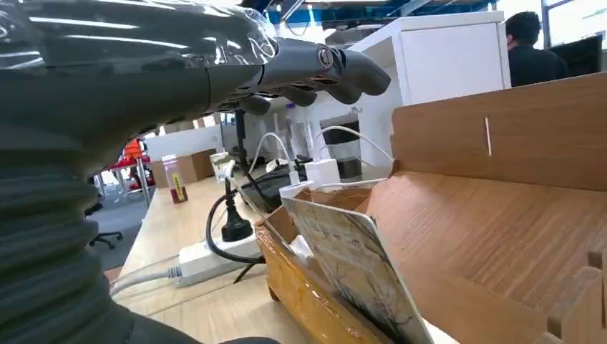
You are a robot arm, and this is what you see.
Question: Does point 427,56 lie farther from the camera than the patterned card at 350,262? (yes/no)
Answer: Yes.

